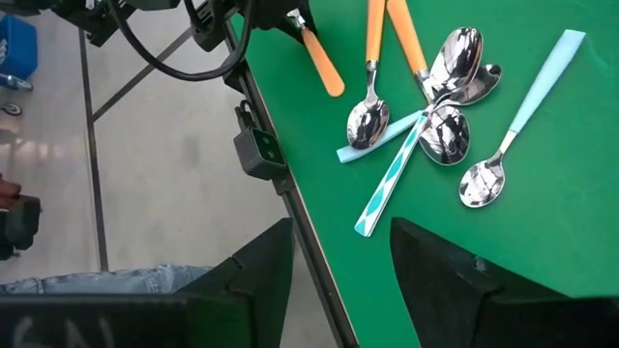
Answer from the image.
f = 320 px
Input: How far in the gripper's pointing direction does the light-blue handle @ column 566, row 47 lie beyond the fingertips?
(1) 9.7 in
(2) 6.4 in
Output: (2)
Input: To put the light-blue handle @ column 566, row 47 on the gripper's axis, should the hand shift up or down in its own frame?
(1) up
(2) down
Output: (1)
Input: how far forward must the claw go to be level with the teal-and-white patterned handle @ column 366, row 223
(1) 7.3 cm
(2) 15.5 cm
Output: (2)
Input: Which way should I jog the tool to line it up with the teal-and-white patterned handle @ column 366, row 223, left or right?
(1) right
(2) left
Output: (1)
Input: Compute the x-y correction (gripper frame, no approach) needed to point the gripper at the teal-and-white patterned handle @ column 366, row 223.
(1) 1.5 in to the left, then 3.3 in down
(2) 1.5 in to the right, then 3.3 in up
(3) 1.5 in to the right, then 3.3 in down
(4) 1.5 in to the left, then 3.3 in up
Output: (3)
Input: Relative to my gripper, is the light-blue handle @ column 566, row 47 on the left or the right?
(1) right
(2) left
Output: (1)
